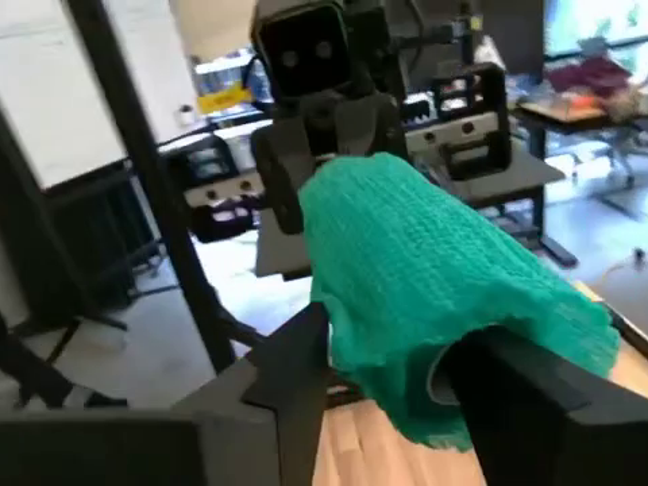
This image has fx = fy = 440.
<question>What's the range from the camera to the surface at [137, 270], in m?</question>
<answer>Approximately 3.08 m</answer>
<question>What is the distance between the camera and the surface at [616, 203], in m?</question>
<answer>Approximately 2.83 m</answer>
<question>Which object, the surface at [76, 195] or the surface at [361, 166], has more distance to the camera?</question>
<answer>The surface at [76, 195]</answer>
